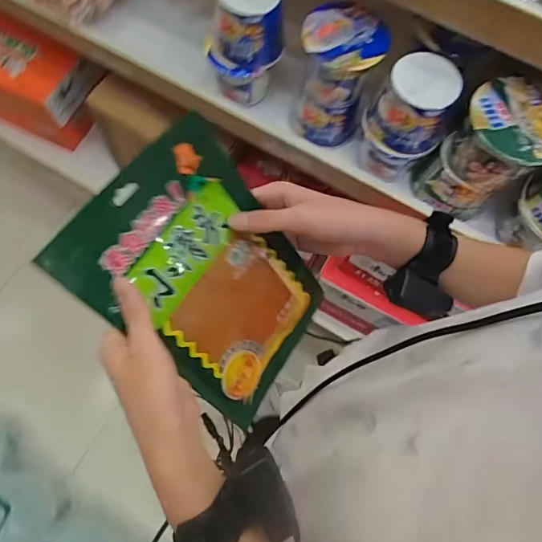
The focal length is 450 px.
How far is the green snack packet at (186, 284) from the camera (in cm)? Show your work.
Edges: (92, 198), (289, 359)
Physical size ≈ 24.0 cm
Size in the image = √((289 − 92)² + (359 − 198)²) = 254 px
Distance from the camera = focal length × physical size / size in the image = 450 × 24.0 / 254 = 42.5 cm
